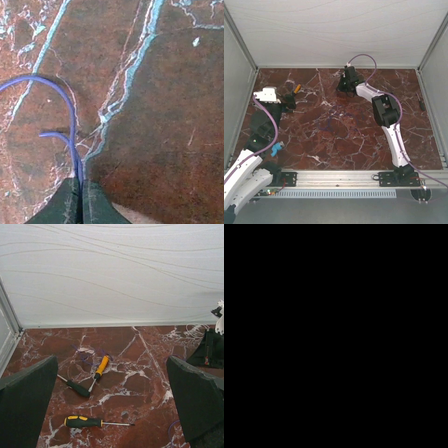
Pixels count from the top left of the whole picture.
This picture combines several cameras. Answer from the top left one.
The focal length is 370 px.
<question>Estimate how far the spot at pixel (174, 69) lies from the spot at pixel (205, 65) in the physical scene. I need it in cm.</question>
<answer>1 centimetre.</answer>
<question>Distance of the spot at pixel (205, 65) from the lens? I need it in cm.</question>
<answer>13 centimetres.</answer>
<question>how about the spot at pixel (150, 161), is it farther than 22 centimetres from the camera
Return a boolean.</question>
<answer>False</answer>
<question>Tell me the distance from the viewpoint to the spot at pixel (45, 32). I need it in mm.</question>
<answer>158 millimetres.</answer>
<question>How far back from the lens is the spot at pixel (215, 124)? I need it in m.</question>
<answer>0.13 metres.</answer>
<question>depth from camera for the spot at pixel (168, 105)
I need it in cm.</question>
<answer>14 centimetres.</answer>
